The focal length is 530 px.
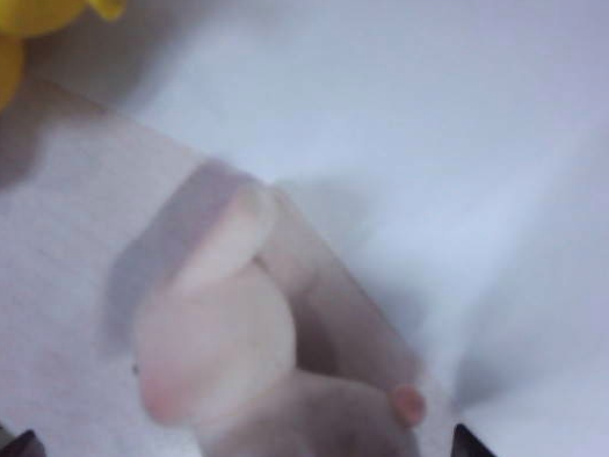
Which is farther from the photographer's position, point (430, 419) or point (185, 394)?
point (430, 419)

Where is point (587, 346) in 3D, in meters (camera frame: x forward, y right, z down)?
(0.105, 0.056, 0.023)

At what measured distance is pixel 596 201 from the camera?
0.098 meters

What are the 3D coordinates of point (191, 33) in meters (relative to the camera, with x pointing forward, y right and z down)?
(0.097, -0.021, -0.036)

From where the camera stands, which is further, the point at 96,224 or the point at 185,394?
the point at 96,224

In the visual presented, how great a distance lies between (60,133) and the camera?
104 mm

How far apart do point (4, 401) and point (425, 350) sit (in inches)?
3.79

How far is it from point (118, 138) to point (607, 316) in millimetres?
101

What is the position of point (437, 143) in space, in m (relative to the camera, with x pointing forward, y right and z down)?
(0.098, 0.025, -0.016)

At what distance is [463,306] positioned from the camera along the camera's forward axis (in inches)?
4.16

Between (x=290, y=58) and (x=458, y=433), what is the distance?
0.245ft

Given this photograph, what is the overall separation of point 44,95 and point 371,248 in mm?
70

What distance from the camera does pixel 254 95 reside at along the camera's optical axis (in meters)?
0.099

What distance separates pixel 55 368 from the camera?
11.8cm

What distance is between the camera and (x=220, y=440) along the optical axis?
0.292 feet

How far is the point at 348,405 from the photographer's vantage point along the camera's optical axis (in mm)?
92

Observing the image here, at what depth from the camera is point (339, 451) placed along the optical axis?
8.7 centimetres

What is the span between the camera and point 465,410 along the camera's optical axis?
0.366 feet

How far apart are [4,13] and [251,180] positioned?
4.8 centimetres

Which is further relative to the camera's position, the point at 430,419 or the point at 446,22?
the point at 430,419
